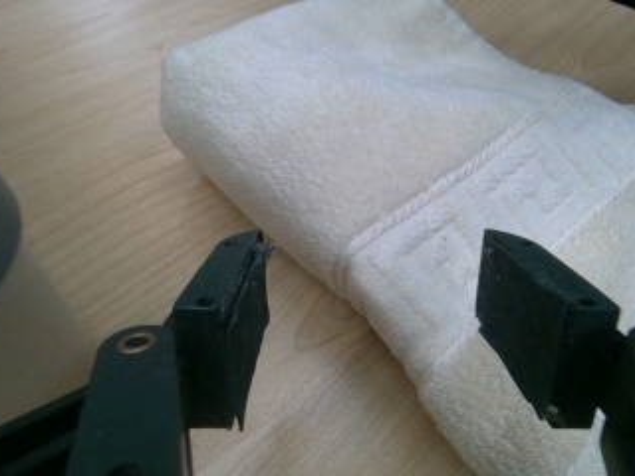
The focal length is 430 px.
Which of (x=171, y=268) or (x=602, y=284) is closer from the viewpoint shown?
(x=602, y=284)

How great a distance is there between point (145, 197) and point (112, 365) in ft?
0.53

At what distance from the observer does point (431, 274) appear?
137 mm

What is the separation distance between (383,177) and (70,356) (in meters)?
0.12

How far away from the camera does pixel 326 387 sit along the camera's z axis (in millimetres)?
156

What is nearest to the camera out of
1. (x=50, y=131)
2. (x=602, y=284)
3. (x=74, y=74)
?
(x=602, y=284)

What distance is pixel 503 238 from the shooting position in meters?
0.09

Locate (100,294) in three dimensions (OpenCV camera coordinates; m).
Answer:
(-0.088, 0.023, 0.177)

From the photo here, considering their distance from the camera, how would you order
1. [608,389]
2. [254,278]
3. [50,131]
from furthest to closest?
[50,131] > [254,278] > [608,389]

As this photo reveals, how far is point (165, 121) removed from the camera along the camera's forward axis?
7.56 inches

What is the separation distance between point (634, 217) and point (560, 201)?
3.1 cm

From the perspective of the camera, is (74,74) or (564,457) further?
(74,74)

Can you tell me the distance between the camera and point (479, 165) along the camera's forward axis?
0.522 feet

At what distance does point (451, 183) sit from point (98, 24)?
280mm

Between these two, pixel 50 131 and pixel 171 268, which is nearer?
pixel 171 268

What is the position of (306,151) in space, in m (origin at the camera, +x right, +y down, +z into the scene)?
(-0.004, -0.030, 0.152)

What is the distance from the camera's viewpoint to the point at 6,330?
0.345 feet

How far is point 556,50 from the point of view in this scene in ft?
0.98

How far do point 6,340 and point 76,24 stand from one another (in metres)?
0.28

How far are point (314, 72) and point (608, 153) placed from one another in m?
0.12

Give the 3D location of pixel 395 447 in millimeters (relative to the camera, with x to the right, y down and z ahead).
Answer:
(27, 71, 144)

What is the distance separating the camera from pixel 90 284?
0.18m

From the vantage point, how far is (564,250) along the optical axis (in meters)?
0.15
